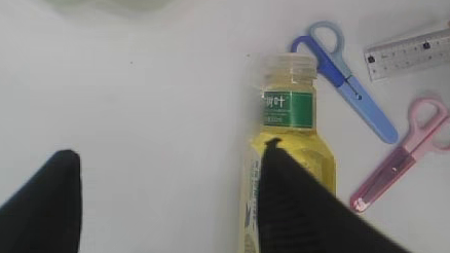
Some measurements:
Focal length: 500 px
Question: Distance of the bottle at (309, 156) from the lens? Give it in inches. Leave out the unit.
Answer: 15.0

Question: Tell me the sideways distance I'd have to cover to line up with the bottle at (309, 156). Give it in inches.
Answer: right 4.2

